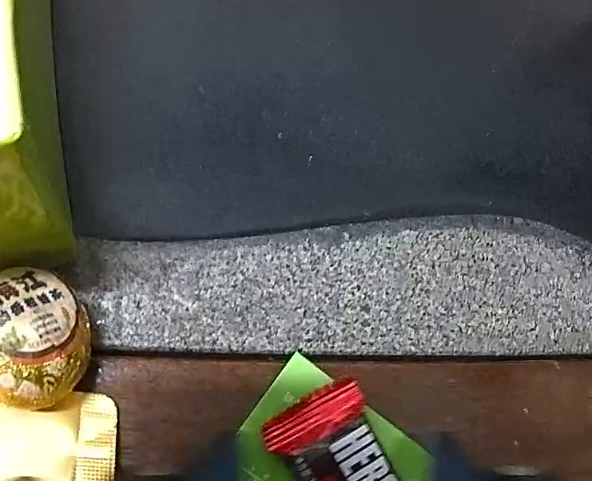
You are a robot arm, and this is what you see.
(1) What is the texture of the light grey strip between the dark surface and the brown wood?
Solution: Rough and speckled
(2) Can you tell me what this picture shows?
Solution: It shows a close view of a dark slab with a speckled grey edge next to brown wood, with a red and black wrapped candy on something green at the bottom and gold-wrapped and green items on the left.
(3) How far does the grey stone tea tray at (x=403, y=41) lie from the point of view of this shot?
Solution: 23 cm
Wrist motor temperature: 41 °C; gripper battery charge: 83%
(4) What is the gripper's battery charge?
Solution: The gripper's battery charge is 83%.
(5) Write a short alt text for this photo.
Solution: A red and black wrapped candy on a green square, with a gold-wrapped item beside a dark slab with a rough grey edge.
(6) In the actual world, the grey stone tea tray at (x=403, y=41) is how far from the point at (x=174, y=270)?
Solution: 13 cm
